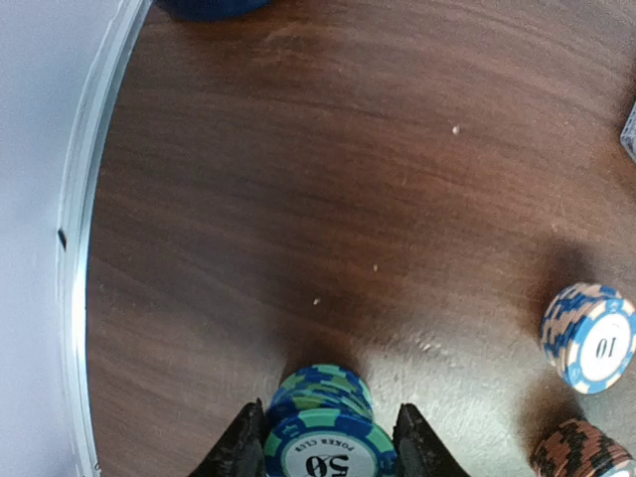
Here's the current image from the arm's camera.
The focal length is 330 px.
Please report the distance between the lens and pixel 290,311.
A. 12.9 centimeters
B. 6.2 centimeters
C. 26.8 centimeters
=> A. 12.9 centimeters
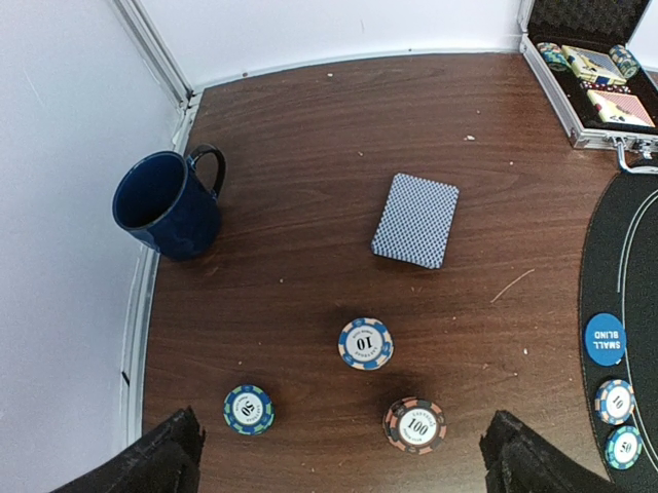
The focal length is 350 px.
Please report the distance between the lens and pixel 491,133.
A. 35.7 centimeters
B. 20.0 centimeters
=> A. 35.7 centimeters
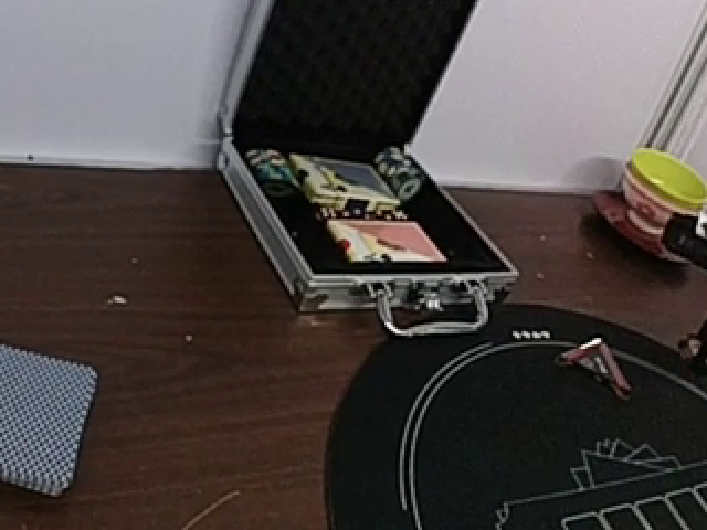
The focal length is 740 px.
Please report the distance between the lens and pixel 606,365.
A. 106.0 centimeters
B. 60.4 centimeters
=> B. 60.4 centimeters
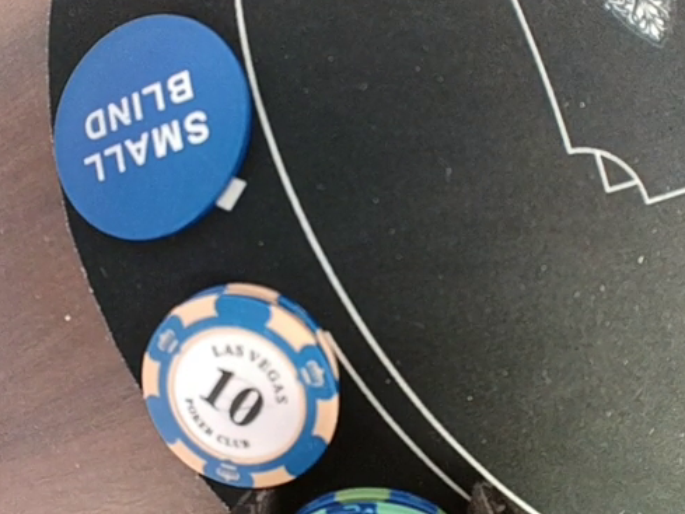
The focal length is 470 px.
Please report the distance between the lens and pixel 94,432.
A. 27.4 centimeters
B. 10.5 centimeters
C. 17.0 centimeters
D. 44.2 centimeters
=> B. 10.5 centimeters
